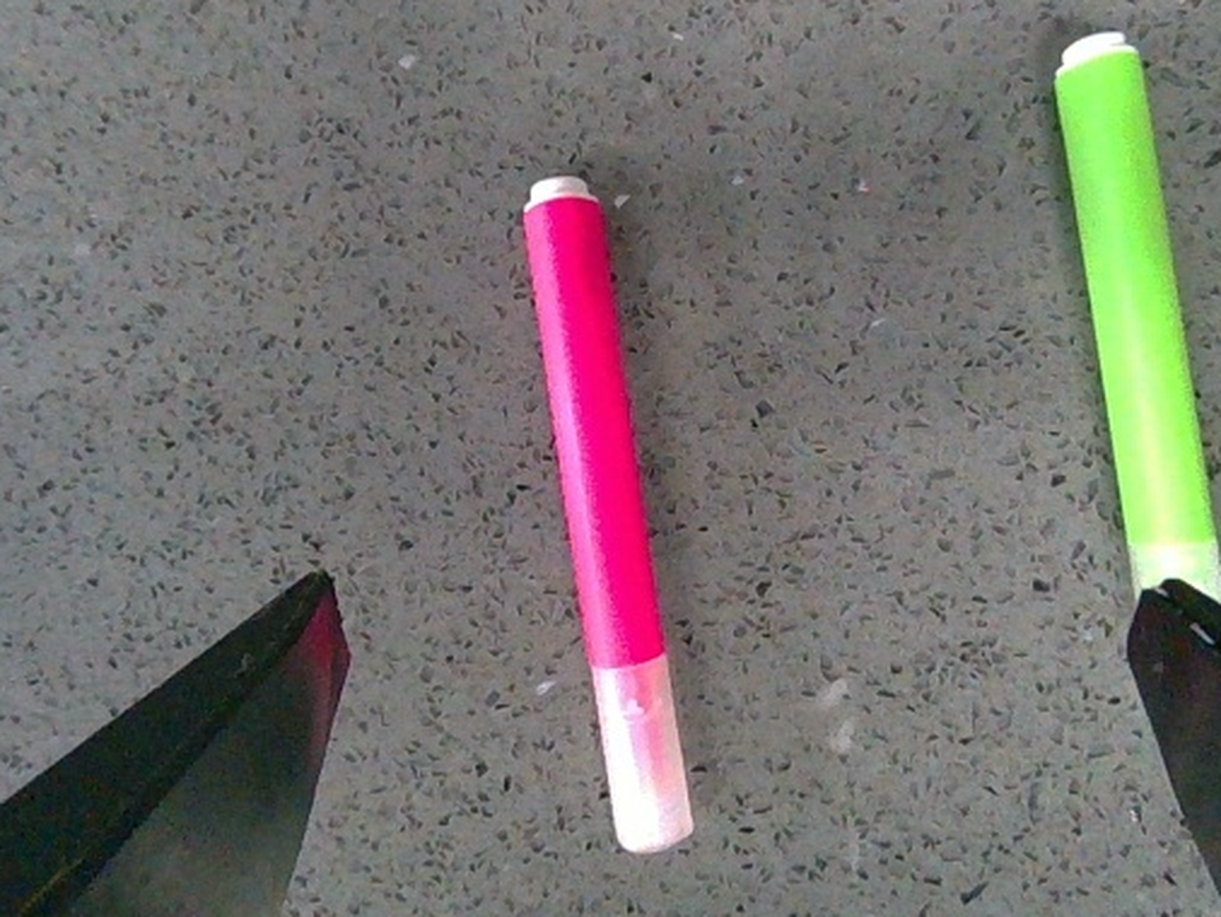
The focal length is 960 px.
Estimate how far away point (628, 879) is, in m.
0.190
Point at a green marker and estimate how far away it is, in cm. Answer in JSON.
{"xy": [1103, 102], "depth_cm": 17.5}
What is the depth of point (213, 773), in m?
0.076
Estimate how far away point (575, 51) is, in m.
0.201
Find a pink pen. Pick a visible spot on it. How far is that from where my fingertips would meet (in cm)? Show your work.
Where the fingertips would meet: pixel (716, 607), depth ≈ 10.0 cm
Pink pen: pixel (568, 232), depth ≈ 18.6 cm
Ahead = object depth - fingertip depth = 18.6 - 10.0 = 8.6 cm
Right of the fingertips ≈ -2.2 cm
Down from the fingertips ≈ -5.3 cm
Straight-line distance = sqrt(ahead^2 + right^2 + down^2) = sqrt(8.6^2 + (-2.2)^2 + (-5.3)^2) = 10.3 cm
